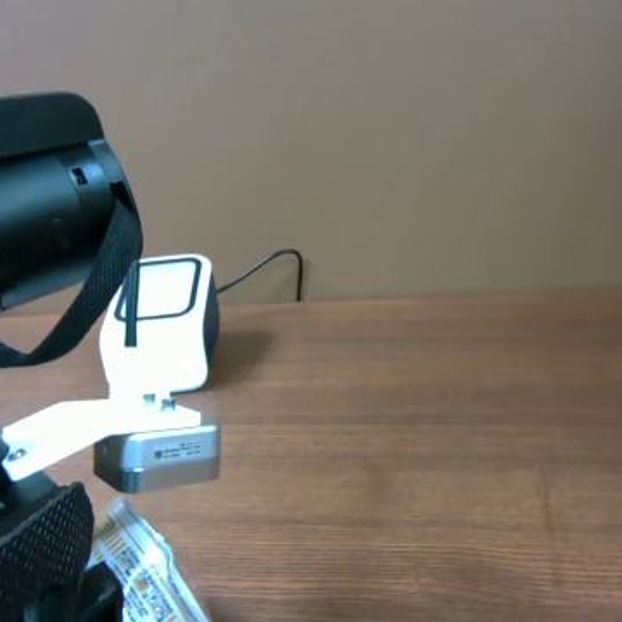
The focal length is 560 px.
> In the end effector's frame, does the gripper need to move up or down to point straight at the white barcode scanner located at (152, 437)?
Move the gripper down.
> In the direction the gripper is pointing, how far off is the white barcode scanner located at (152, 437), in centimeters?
9.8 centimeters along the approach axis.
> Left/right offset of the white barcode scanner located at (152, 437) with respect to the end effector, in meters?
Just about 0.079 meters left.
